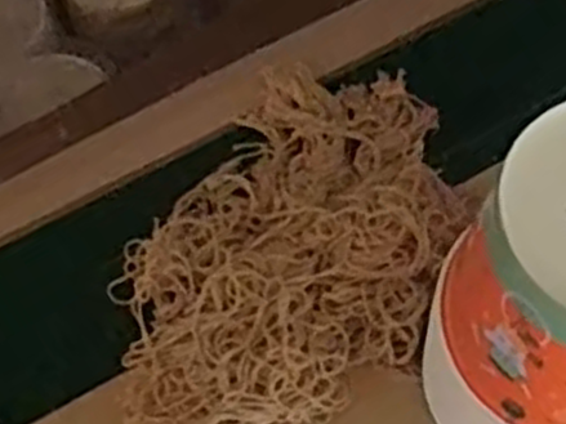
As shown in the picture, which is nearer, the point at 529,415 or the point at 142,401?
the point at 529,415

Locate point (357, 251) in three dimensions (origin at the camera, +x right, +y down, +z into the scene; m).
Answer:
(0.049, 0.026, 0.646)

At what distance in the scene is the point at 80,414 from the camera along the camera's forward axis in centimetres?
65.9

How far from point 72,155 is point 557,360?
0.425 m

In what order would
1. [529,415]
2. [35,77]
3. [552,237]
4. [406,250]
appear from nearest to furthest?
[552,237] → [529,415] → [406,250] → [35,77]

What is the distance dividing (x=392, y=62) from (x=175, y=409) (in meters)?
0.325

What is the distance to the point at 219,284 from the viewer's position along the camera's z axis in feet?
2.134

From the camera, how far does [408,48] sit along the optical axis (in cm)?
79.2

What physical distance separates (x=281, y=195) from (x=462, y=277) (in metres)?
0.201

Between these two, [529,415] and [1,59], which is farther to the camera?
[1,59]

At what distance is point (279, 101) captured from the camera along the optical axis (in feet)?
2.491

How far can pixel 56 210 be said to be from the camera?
745mm

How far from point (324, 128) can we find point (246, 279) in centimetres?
15.0

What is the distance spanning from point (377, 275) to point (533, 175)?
0.650 ft

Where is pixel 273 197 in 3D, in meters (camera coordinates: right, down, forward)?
(-0.006, -0.010, 0.701)

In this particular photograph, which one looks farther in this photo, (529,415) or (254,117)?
(254,117)

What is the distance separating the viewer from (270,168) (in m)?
0.732

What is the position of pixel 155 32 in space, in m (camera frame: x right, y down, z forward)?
(-0.164, -0.231, 1.297)

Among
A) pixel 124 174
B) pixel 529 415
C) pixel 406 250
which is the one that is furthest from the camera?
pixel 124 174

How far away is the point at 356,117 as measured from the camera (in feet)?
2.453

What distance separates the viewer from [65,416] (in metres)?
0.660

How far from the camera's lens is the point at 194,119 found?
0.759 metres

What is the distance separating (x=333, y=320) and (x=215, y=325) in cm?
7.7
